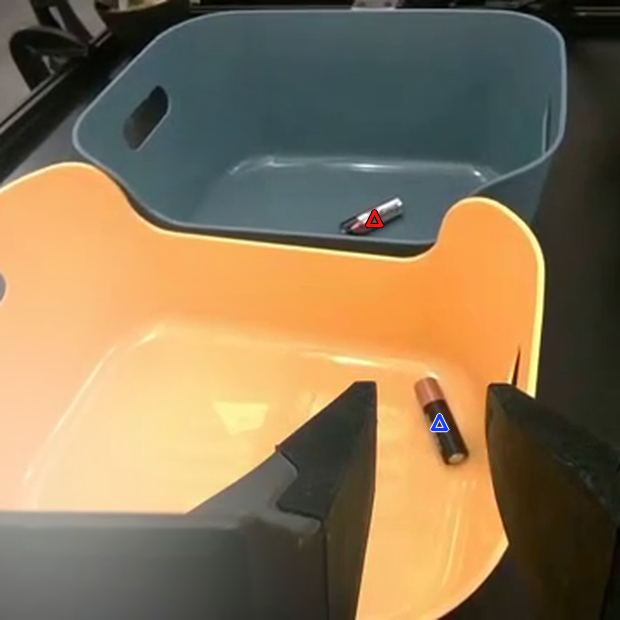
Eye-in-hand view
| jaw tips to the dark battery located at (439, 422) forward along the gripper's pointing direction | 165 millimetres |
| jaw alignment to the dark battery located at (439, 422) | 21 millimetres right, 100 millimetres down |
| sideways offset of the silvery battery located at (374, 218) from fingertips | 16 millimetres left |
